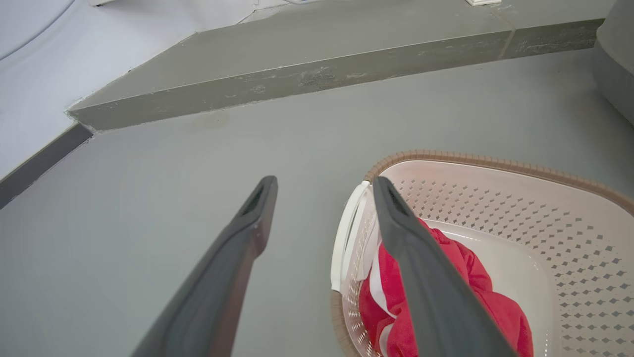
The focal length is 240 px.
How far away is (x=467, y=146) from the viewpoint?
0.43 m

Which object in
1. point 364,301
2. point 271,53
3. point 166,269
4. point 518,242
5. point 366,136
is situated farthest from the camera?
point 271,53

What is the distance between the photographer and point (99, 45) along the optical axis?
51.5 cm

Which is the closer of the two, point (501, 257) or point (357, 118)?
point (501, 257)

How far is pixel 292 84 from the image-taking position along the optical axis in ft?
1.76

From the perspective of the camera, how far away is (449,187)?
0.957 feet

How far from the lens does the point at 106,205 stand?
18.36 inches

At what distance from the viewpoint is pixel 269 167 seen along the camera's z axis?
463mm

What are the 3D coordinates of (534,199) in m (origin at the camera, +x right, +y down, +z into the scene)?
(0.246, 0.033, 0.265)

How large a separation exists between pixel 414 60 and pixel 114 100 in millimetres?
667

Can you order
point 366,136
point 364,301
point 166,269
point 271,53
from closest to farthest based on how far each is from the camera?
point 364,301 → point 166,269 → point 366,136 → point 271,53

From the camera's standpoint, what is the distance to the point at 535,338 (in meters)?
0.26

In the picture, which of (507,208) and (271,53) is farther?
(271,53)

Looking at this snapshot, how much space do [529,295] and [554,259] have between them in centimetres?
5.4

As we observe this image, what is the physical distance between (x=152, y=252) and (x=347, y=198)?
34.2 centimetres

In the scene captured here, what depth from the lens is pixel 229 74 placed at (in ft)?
1.69

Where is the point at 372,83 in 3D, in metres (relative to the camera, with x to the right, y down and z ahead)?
(0.128, -0.197, 0.549)

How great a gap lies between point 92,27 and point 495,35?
0.85 meters

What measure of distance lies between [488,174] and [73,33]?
0.78 metres

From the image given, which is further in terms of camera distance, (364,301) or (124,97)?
(124,97)

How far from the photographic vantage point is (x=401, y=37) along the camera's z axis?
0.51 meters

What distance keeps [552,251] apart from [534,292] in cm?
5.6

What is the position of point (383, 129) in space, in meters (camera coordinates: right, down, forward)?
(0.132, -0.081, 0.474)
